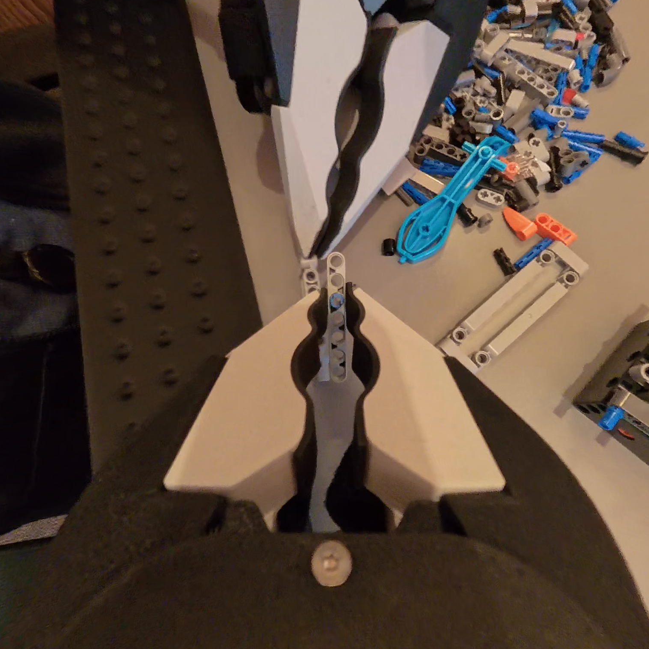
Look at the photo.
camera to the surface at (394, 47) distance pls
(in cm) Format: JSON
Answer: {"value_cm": 12.8}
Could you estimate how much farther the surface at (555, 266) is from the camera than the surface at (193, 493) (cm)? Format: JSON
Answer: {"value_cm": 12.3}
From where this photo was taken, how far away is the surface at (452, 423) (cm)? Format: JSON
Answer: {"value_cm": 7.5}
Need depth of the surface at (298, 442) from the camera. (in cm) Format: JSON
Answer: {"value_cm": 7.1}
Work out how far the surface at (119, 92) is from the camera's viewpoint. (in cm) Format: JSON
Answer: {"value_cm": 23.9}
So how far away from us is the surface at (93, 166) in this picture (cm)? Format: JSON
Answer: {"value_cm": 22.5}
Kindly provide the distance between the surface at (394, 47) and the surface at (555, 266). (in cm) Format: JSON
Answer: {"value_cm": 13.6}
